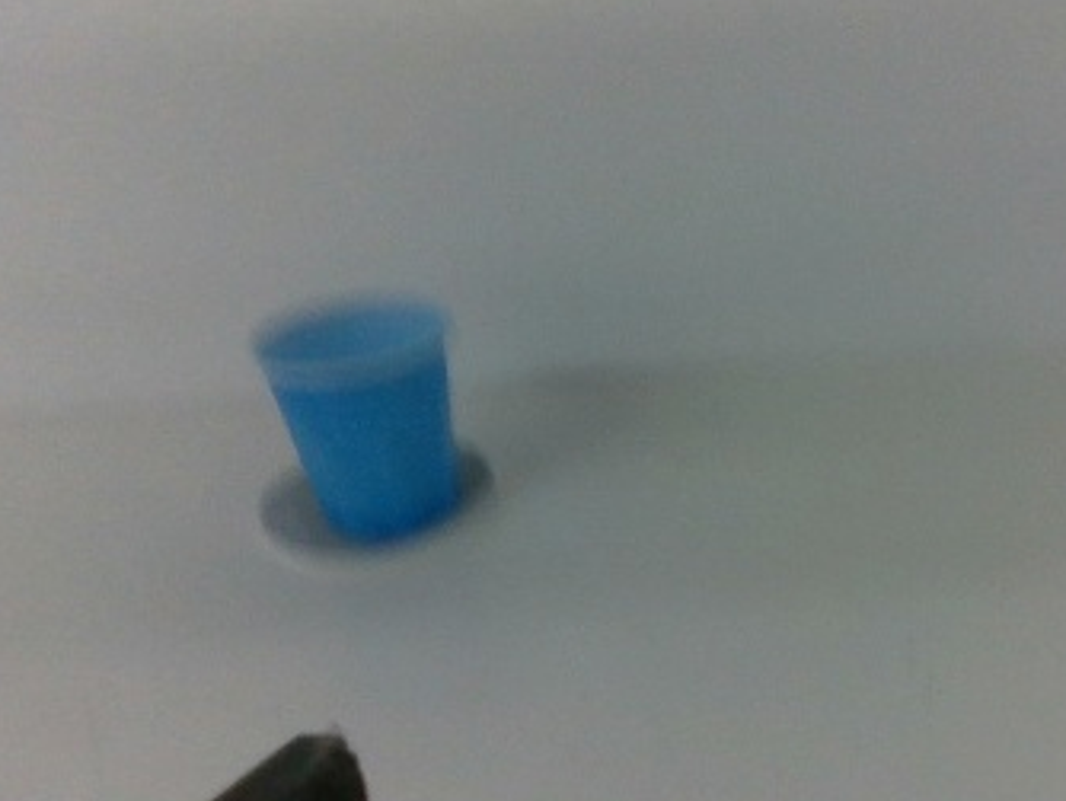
Operator: Judging by the image, how wide do you think the cup is?
Robot: 5.8 cm
Operator: How far back from the lens is the mat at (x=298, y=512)?
Robot: 57.3 cm
Operator: Looking at this picture, how long is the cup?
Robot: 9.3 cm
